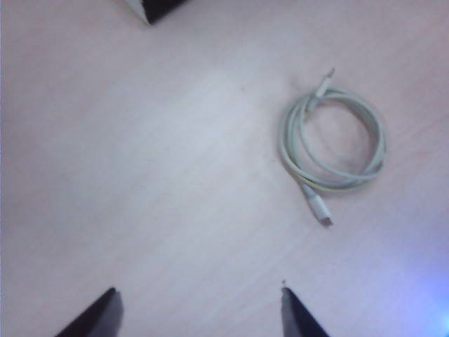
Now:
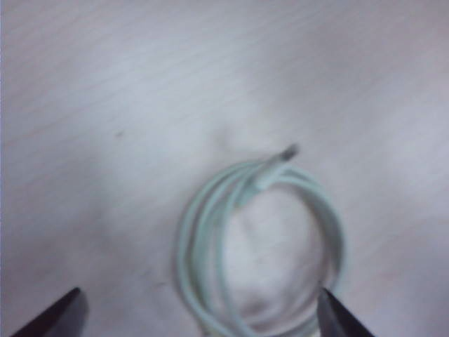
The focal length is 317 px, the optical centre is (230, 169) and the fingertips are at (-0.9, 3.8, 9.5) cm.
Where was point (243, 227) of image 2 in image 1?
[314, 128]
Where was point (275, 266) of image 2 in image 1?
[339, 150]
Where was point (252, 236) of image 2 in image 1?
[322, 133]
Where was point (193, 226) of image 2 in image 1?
[286, 127]
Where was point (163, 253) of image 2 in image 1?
[271, 145]
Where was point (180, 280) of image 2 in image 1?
[283, 156]
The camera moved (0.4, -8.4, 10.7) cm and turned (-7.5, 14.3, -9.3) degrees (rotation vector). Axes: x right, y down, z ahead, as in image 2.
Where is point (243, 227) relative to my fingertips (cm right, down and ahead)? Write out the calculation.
In image 1: (314, 128)
Lens distortion: small
Without the rotation = (314, 128) rotated by (7.5, -14.3, 9.3) degrees = (243, 95)
Parallax in y = 95 - 227 = -132 px
Pixels from centre = 95 - 169 = -74 px
Depth = (focal length * move down - pixels from centre * move ahead) / parallax = (317 * (-8.4) - (-74) * 10.7) / (-132) = (-2662.8 - (-791.8)) / (-132) = -1871 / (-132) = 14.2 cm
Right of the camera = (x - centre x) * depth / focal length = (243 - 230) * 14.2 / 317 = 0.6 cm
Down from the camera = (y - centre y) * depth / focal length = (227 - 169) * 14.2 / 317 = 2.6 cm
Offset = (right, down, depth) - fingertips = (0.6, 2.6, 14.2) - (-0.9, 3.8, 9.5) = (1.5, -1.2, 4.7) cm
Between the fingers? no
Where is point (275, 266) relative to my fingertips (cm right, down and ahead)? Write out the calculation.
In image 1: (339, 150)
Lens distortion: small
Without the rotation = (339, 150) rotated by (7.5, -14.3, 9.3) degrees = (262, 121)
Parallax in y = 121 - 266 = -145 px
Pixels from centre = 121 - 169 = -48 px
Depth = (focal length * move down - pixels from centre * move ahead) / parallax = (317 * (-8.4) - (-48) * 10.7) / (-145) = (-2662.8 - (-513.6)) / (-145) = -2149.2 / (-145) = 14.8 cm
Right of the camera = (x - centre x) * depth / focal length = (275 - 230) * 14.8 / 317 = 2.1 cm
Down from the camera = (y - centre y) * depth / focal length = (266 - 169) * 14.8 / 317 = 4.5 cm
Offset = (right, down, depth) - fingertips = (2.1, 4.5, 14.8) - (-0.9, 3.8, 9.5) = (3.0, 0.7, 5.3) cm
Between the fingers? no
